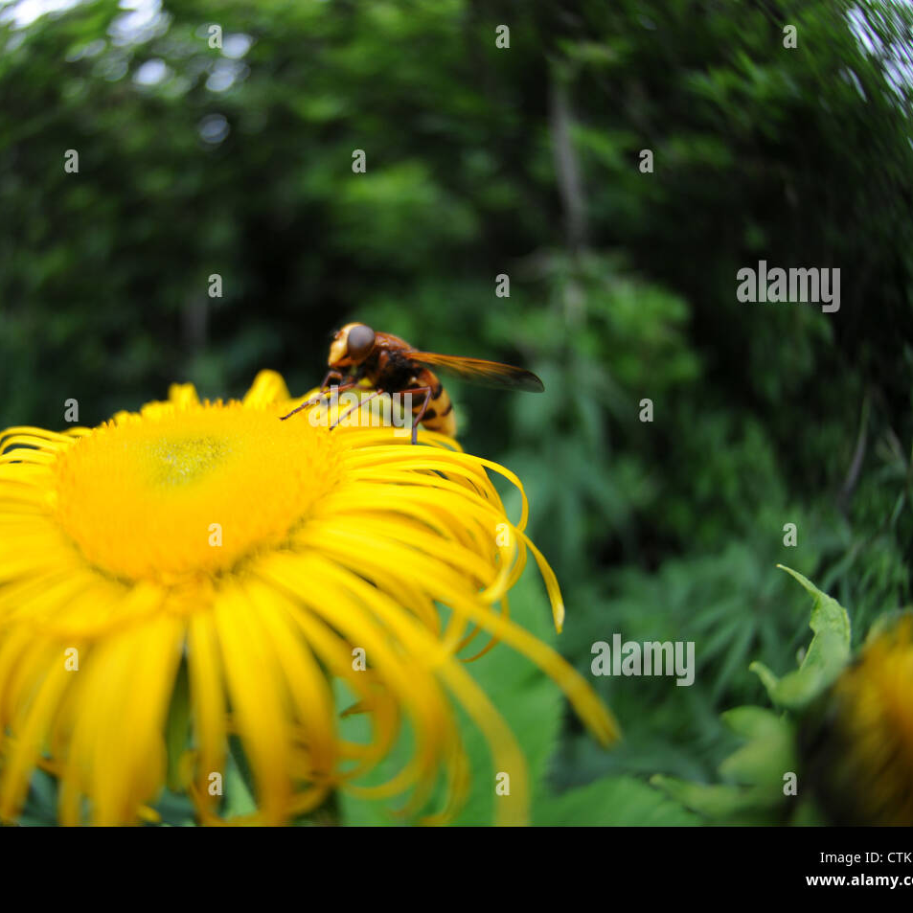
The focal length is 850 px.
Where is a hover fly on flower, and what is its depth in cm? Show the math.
Pixel: (410, 374)
Edge pixels: (330, 366), (542, 389)
Apparent size = √((542 − 330)² + (389 − 366)²) = 213 px
Real size ≈ 2.4 cm
Distance = focal length × real size ÷ apparent size = 850 × 2.4 ÷ 213 = 9.6 cm
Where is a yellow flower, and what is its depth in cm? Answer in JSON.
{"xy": [210, 608], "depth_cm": 6.5}
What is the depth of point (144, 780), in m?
0.060
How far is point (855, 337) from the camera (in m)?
0.083
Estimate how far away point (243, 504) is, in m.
0.070
